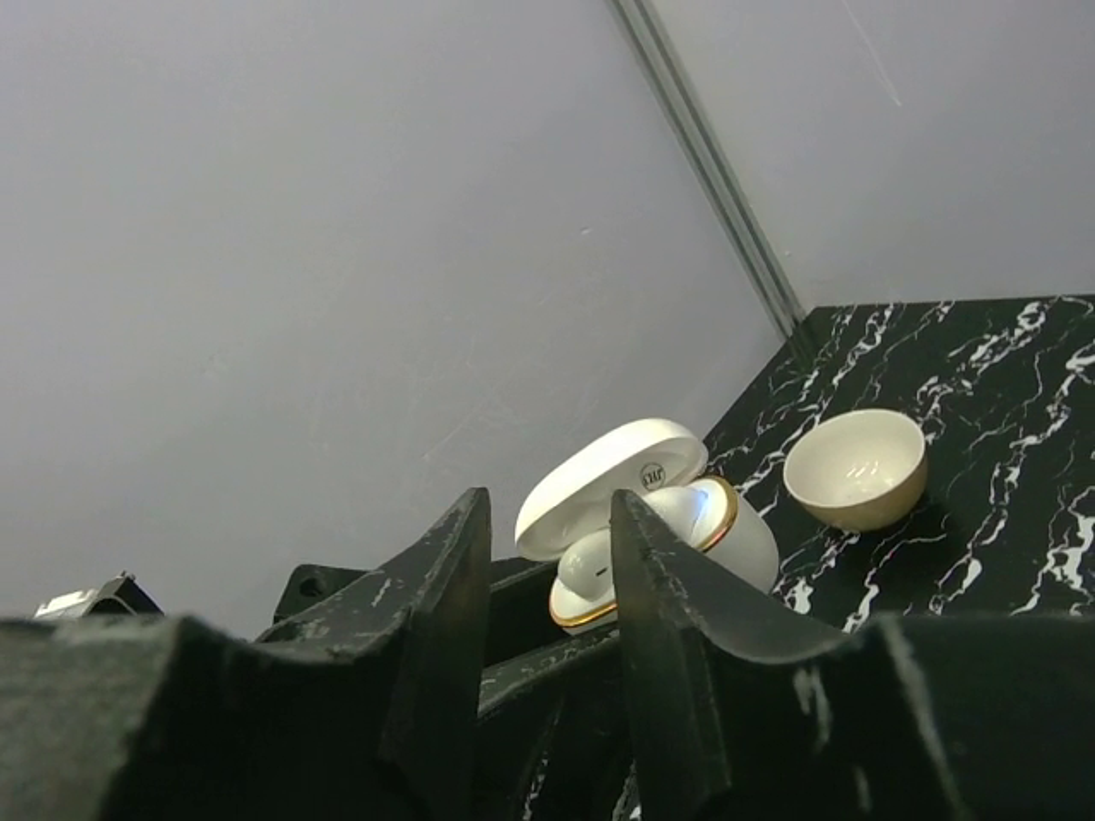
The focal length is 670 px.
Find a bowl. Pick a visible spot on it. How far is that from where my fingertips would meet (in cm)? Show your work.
Where the fingertips would meet: at (546, 505), depth ≈ 14.9 cm
Bowl: at (858, 471), depth ≈ 58.8 cm
Ahead = object depth - fingertip depth = 58.8 - 14.9 = 43.9 cm
Right of the fingertips ≈ 26.9 cm
Down from the fingertips ≈ 2.8 cm
Straight-line distance = sqrt(ahead^2 + right^2 + down^2) = sqrt(43.9^2 + 26.9^2 + 2.8^2) = 51.6 cm
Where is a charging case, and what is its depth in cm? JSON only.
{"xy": [652, 457], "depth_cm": 15.2}
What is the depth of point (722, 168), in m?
0.811
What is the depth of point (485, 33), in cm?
65.9
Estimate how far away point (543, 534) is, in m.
0.165
